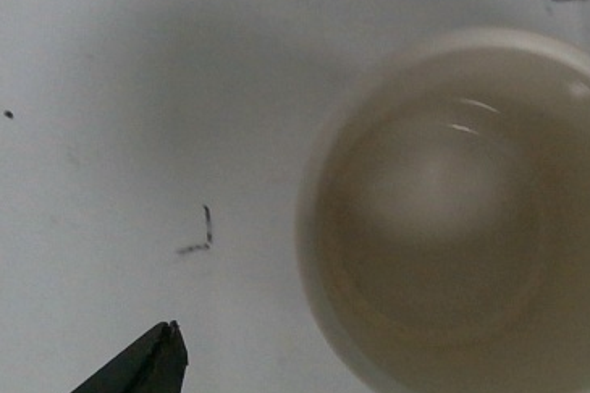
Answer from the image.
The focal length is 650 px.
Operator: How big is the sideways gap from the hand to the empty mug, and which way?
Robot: Maybe 34 millimetres right.
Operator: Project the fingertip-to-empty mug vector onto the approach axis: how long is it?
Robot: The empty mug: 122 millimetres.
